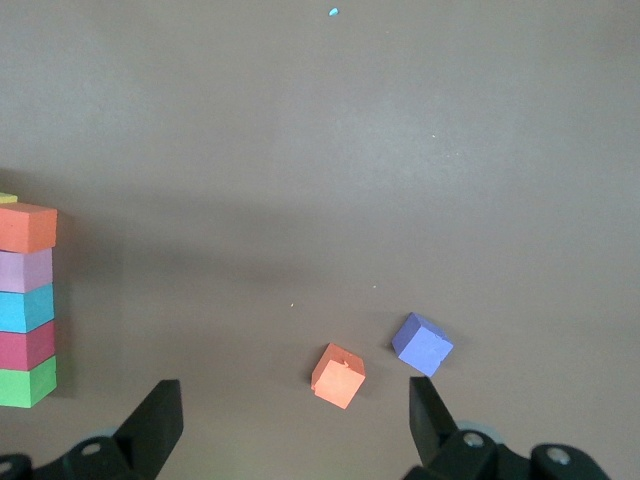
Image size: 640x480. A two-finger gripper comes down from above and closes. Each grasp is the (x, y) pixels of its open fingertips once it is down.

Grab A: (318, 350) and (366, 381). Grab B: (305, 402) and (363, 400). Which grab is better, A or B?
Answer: A

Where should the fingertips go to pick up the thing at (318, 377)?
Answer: [[309, 376], [367, 370]]

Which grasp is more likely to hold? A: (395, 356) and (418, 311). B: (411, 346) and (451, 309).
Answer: A

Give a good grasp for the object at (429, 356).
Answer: [[391, 348], [449, 331]]

